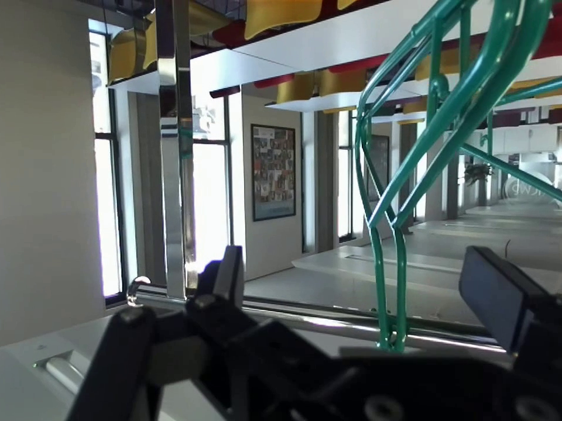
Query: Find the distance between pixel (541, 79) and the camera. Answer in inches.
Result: 139.3
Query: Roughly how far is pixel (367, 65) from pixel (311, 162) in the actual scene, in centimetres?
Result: 293.7
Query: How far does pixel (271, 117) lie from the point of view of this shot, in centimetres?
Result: 527.0
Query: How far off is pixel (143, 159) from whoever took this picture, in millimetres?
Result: 3837
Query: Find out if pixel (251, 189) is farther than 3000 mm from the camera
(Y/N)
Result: Y
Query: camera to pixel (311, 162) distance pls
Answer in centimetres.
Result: 579.7
